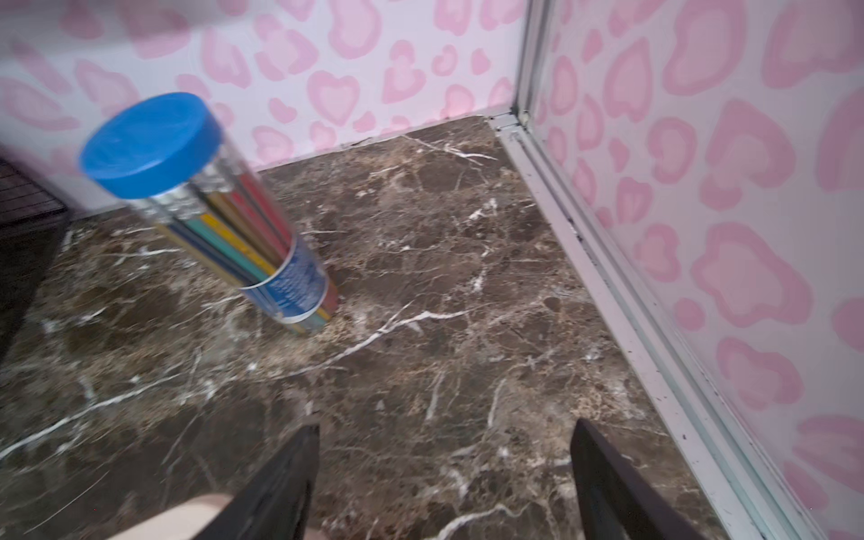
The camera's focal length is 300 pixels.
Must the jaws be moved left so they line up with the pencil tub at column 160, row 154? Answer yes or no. Yes.
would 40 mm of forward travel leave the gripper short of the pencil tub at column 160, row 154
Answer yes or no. Yes.
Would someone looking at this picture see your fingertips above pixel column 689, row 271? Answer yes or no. No.
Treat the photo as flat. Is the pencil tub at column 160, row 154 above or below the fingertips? Above.
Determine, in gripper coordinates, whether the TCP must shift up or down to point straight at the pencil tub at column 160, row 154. Up.
